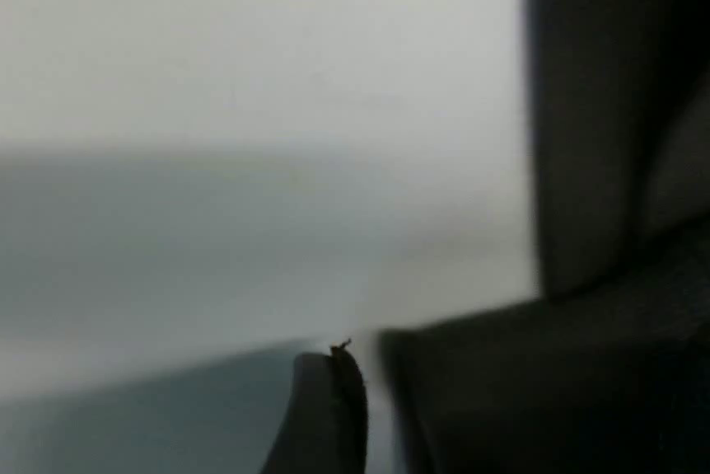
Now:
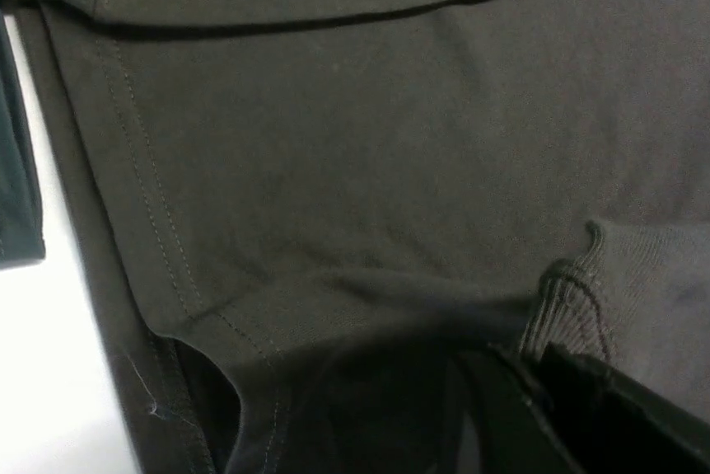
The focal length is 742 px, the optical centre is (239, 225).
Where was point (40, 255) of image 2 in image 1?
out of view
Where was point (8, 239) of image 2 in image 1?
out of view
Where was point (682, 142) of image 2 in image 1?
out of view
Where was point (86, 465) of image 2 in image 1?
out of view
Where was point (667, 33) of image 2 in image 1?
out of view
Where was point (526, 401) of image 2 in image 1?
on the gripper
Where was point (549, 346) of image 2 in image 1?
on the gripper
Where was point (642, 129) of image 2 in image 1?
out of view
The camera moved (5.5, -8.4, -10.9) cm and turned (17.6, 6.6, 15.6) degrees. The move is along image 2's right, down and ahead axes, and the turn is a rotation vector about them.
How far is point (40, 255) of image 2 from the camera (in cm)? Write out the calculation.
Same point in image 1: out of view, so can't triangulate
Depth: about 24.7 cm
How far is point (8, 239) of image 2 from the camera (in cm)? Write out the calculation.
Same point in image 1: out of view, so can't triangulate
Depth: about 24.4 cm
